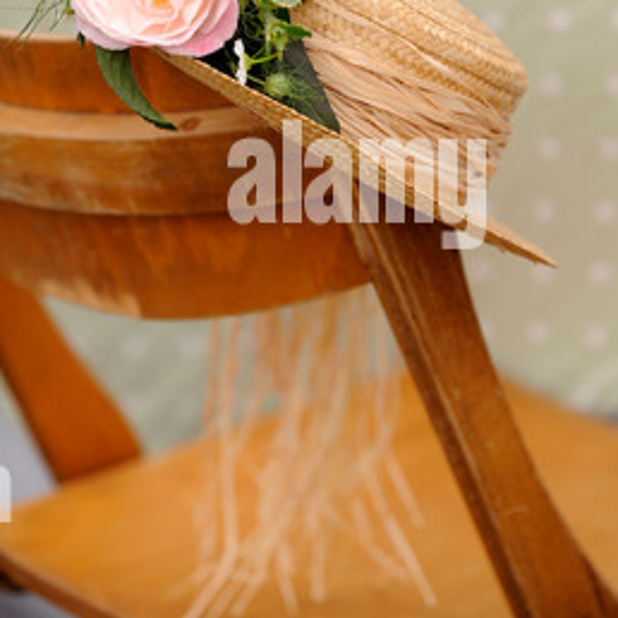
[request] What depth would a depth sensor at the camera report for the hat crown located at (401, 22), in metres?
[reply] It's 1.47 m away.
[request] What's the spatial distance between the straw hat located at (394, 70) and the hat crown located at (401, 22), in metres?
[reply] Roughly 0.03 m in a straight line.
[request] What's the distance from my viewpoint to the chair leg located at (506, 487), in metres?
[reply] Maybe 1.59 m.
